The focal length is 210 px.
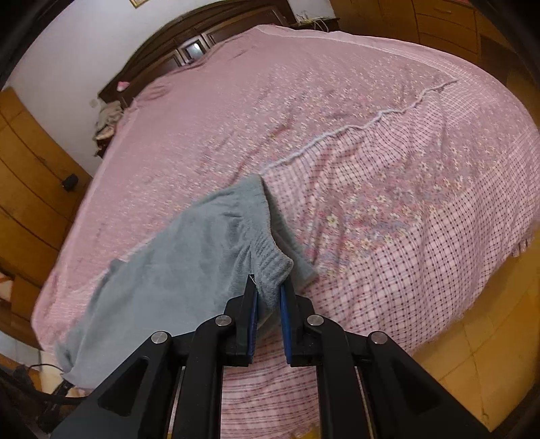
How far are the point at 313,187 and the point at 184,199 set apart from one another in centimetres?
19.6

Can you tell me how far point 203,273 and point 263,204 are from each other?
8.7cm

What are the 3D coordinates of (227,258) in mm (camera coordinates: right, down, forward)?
(-40, 31, 185)

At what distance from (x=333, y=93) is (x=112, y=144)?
141.7 centimetres

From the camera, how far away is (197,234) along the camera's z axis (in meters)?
0.21

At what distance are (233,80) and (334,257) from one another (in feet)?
2.12

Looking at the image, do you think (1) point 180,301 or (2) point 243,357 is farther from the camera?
(1) point 180,301

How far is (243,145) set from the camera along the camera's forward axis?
0.31 m

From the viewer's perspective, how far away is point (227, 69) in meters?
0.69

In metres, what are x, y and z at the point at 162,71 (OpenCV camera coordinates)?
(-1.013, -1.420, 1.333)

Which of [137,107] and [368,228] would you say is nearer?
[368,228]

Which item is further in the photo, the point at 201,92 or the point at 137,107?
the point at 137,107

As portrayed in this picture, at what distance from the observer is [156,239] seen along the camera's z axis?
0.740 ft

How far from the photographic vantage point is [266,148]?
11.07 inches

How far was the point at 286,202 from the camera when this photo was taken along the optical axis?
0.724 feet

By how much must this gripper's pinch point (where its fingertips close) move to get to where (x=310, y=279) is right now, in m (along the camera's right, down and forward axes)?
(0.031, 0.009, 0.037)

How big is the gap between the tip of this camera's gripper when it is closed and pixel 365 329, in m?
0.09

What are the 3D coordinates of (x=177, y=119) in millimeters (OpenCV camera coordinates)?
(-293, -327, 539)

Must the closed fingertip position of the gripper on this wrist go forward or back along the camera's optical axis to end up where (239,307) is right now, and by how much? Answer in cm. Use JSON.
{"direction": "back", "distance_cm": 4.5}

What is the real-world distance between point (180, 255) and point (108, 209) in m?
0.44

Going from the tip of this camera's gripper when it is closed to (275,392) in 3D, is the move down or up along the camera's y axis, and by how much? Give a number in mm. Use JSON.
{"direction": "down", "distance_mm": 106}

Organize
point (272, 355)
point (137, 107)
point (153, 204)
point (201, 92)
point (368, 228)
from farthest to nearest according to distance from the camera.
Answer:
point (137, 107) > point (201, 92) > point (153, 204) > point (368, 228) > point (272, 355)

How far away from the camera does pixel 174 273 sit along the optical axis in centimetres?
19.7

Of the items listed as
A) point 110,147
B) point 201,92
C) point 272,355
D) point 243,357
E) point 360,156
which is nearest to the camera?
point 243,357

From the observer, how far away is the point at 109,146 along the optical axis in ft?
3.48

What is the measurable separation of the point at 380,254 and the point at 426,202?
0.07 metres

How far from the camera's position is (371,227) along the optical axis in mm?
176
